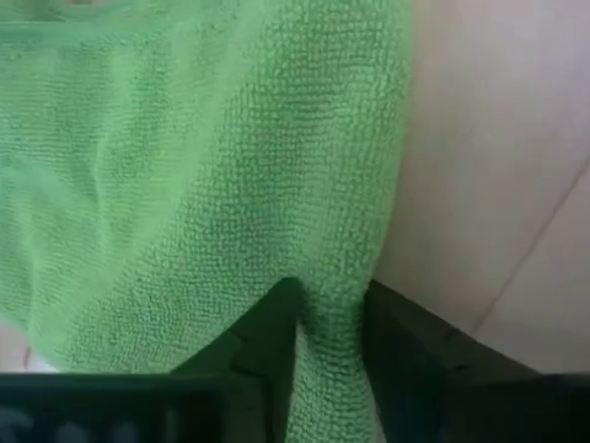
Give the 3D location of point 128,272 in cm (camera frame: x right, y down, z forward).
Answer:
(-5.5, 1.7, 13.0)

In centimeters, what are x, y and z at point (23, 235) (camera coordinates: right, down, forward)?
(-11.9, 0.6, 17.3)

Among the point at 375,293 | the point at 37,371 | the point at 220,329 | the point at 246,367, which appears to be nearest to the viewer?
the point at 246,367

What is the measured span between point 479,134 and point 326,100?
3.7cm

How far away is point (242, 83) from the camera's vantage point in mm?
101

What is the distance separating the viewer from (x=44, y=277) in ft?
0.538

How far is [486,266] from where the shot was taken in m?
0.094

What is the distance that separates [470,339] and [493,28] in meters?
0.070

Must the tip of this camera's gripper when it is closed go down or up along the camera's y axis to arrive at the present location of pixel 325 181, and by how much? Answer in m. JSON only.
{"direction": "up", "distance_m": 0.029}

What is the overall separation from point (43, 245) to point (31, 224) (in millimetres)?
13

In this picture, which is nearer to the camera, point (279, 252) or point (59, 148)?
point (279, 252)

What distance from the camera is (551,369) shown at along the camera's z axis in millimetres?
88

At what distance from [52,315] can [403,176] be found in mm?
145

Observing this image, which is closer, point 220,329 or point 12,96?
point 220,329

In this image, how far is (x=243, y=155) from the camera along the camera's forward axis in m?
0.104

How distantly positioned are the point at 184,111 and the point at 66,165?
0.202ft

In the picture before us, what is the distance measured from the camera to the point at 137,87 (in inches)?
5.38

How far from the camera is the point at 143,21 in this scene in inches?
5.32

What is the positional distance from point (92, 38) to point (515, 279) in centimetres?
15.7

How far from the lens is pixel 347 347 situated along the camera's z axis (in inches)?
3.88

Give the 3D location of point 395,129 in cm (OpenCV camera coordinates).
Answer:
(2.3, -2.1, 9.4)

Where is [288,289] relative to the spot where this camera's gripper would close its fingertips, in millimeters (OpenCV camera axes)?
(-11, -3, -14)

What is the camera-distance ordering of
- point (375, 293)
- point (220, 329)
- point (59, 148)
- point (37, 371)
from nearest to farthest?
point (375, 293) < point (220, 329) < point (59, 148) < point (37, 371)

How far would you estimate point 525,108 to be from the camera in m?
0.089

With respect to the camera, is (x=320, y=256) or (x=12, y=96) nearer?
(x=320, y=256)

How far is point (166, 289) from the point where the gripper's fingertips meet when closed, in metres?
0.050

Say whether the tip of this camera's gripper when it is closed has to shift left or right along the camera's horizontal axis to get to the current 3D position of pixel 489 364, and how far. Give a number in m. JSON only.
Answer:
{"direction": "right", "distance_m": 0.021}
